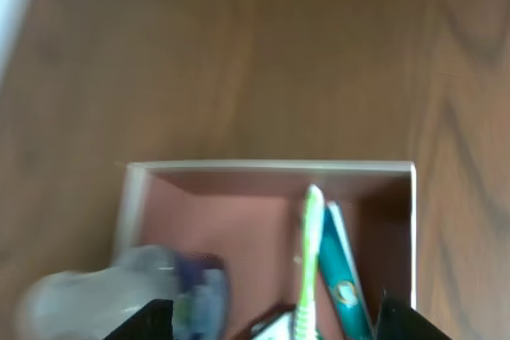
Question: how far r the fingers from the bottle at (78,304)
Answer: approx. 14.9 cm

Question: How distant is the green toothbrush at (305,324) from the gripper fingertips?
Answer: approx. 19.7 cm

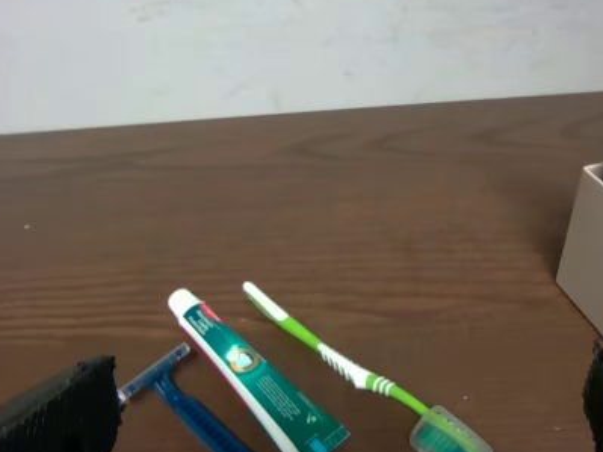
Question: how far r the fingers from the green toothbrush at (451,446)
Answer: approx. 17.2 cm

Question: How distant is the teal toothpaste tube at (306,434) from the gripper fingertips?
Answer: approx. 17.6 cm

